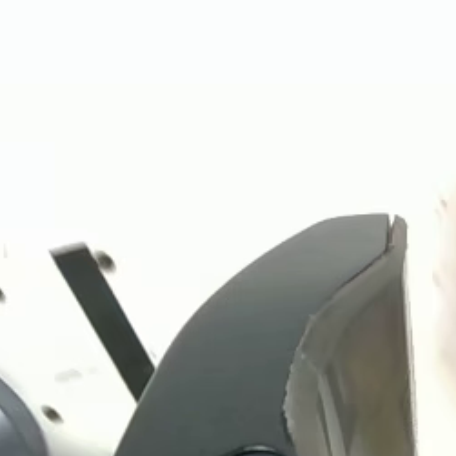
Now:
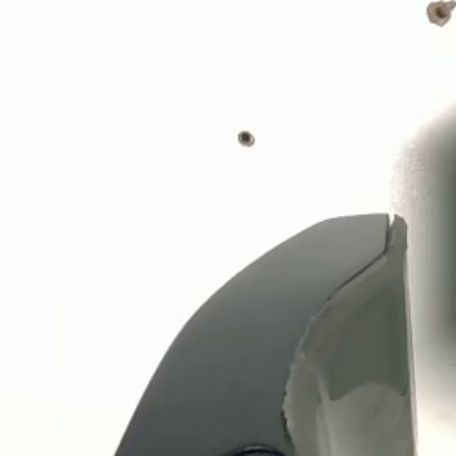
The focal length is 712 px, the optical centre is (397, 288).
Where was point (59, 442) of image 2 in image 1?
out of view
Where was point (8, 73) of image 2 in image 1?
out of view
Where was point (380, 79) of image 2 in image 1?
out of view
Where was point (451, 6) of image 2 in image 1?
out of view
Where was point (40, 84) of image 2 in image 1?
out of view
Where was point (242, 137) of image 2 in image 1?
out of view
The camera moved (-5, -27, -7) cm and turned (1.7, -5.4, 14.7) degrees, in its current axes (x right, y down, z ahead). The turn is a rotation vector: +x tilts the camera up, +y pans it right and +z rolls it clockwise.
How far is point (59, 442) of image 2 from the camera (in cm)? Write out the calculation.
In image 1: out of view, so can't triangulate
Estimated depth: about 25.1 cm
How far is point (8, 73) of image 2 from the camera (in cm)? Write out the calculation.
In image 1: out of view, so can't triangulate
Estimated depth: about 18.2 cm
